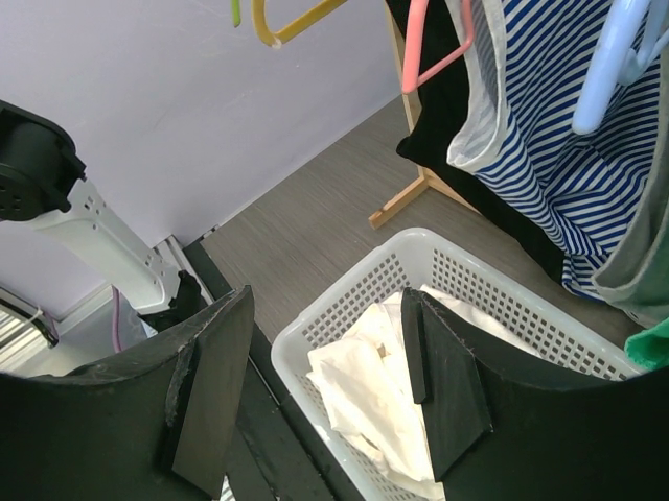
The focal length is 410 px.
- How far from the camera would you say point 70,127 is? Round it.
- Approximately 68 cm
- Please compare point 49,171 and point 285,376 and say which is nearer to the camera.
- Point 49,171
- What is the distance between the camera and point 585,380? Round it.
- Approximately 7 cm
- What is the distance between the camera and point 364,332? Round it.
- Approximately 52 cm
